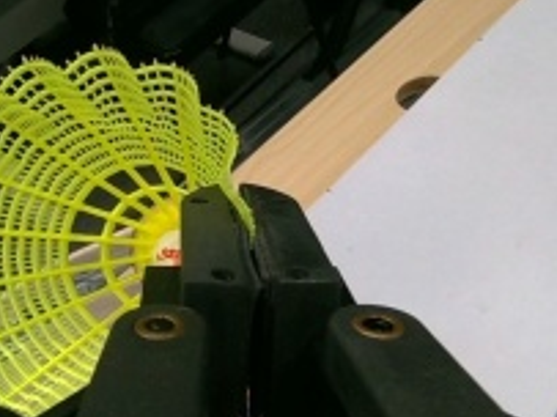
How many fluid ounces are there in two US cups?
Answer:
16 fluid ounces
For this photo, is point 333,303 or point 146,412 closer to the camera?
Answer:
Point 146,412
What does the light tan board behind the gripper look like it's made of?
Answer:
Wood
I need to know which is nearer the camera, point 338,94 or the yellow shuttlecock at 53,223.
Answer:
The yellow shuttlecock at 53,223
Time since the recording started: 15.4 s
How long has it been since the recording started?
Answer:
It has been 15.4 seconds since the recording started.
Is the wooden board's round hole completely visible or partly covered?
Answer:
Partly covered
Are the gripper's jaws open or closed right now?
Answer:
Closed, pinching the skirt's edge
